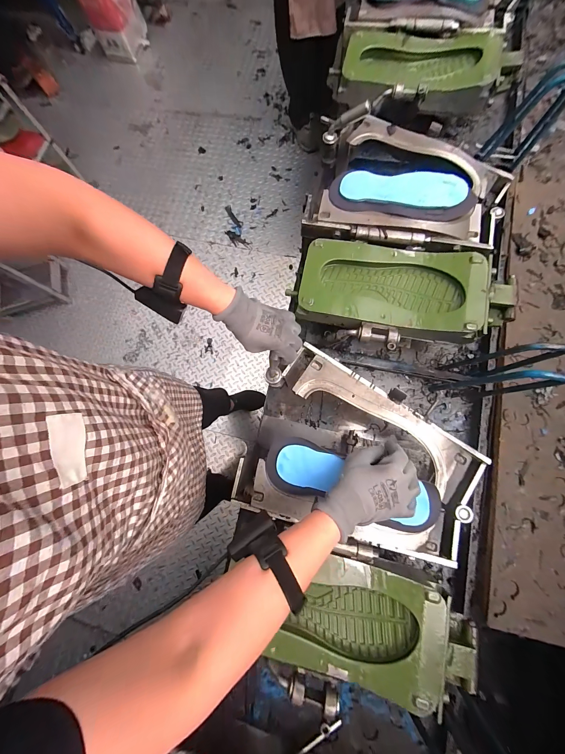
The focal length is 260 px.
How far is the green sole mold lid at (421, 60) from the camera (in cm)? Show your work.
Edge pixels: (342, 60), (522, 62)
Physical size ≈ 43.8 cm
Size in the image = √((522 - 342)² + (62 - 60)²) = 180 px
Depth = focal length · physical size / size in the image = 260 · 43.8 / 180 = 63.3 cm
